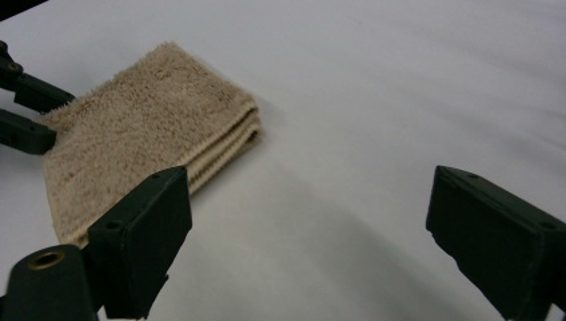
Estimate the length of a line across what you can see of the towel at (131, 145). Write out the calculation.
Real size ≈ 12.7 cm
Edge pixels: (48, 197), (232, 85)
Size in the image = √((232 − 48)² + (197 − 85)²) = 215 px
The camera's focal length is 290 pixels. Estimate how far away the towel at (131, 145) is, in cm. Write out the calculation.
Depth = focal length × real size ÷ size in the image = 290 × 12.7 ÷ 215 = 17.1 cm
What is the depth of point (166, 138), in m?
0.178
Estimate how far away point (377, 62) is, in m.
0.211
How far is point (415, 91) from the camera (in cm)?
18.9
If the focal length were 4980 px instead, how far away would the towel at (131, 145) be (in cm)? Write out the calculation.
Depth = focal length × real size ÷ size in the image = 4980 × 12.7 ÷ 215 = 294.2 cm
